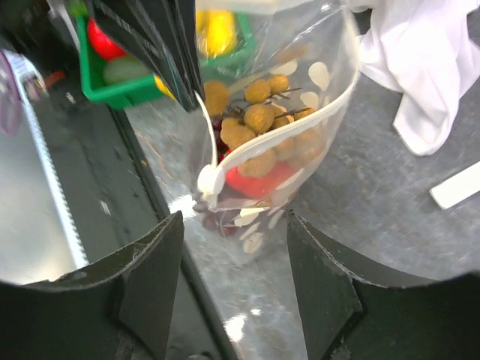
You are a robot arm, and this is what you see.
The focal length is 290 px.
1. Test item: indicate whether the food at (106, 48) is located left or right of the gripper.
left
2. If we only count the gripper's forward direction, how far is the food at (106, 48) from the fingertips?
34.5cm
